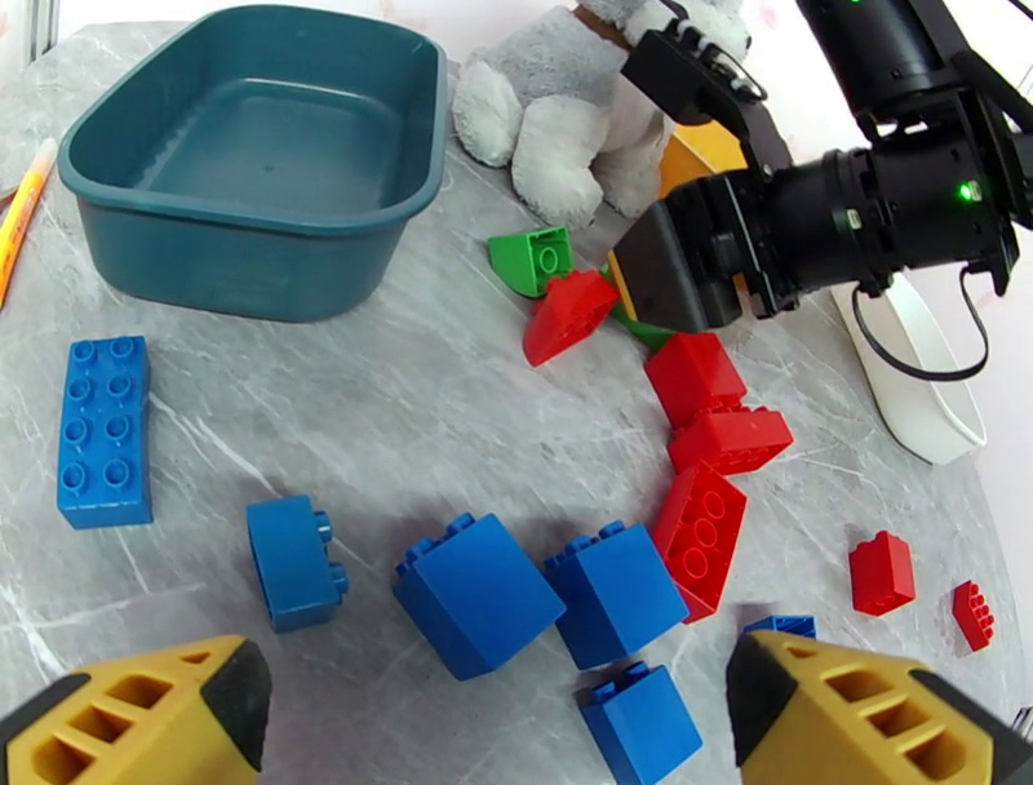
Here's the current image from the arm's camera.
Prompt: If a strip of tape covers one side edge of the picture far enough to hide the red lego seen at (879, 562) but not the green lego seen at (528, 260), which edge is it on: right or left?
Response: right

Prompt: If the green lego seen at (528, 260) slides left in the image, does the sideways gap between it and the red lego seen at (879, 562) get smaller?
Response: no

